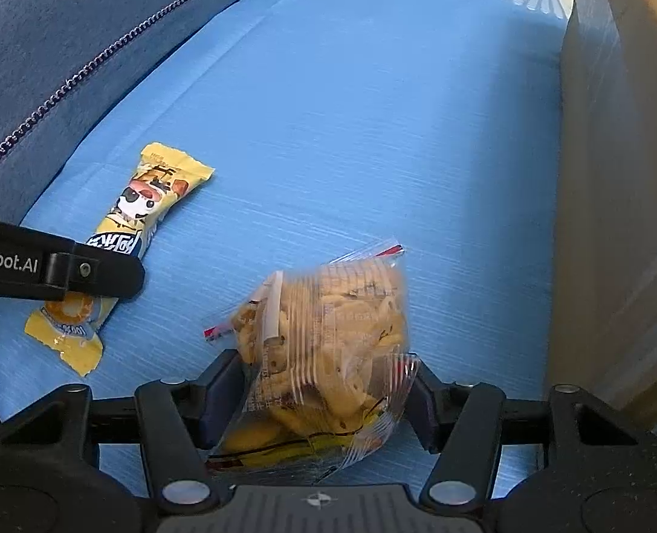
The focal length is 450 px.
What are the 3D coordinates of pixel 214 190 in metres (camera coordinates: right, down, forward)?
(-0.062, -0.041, 0.238)

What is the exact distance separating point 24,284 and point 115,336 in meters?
0.07

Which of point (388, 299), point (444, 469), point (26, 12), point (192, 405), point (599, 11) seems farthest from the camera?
point (26, 12)

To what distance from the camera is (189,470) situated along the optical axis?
0.206 feet

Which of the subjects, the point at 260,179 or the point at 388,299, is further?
the point at 260,179

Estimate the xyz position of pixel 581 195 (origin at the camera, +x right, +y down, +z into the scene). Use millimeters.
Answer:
(116, -32, 181)

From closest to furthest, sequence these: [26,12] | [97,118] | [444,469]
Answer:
[444,469] → [26,12] → [97,118]

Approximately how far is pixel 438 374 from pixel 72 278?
0.14 metres

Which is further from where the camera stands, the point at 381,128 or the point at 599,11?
the point at 381,128

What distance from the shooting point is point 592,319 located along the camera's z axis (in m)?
0.13

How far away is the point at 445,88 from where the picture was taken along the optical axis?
0.941 ft

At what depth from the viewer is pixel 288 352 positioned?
11.9cm

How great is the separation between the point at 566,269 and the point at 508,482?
0.10 meters

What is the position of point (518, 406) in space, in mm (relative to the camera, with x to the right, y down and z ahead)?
(41, 30, 88)

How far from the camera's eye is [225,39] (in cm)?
34.9

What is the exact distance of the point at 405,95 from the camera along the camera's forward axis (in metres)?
0.28

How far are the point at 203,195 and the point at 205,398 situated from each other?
161 millimetres

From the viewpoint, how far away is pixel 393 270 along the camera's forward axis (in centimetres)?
14.7

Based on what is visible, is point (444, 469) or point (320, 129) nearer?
point (444, 469)

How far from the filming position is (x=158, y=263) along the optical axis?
8.30 inches

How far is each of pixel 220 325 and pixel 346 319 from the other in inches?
3.14

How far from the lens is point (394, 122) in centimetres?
26.7

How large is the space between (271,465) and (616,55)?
0.668 feet
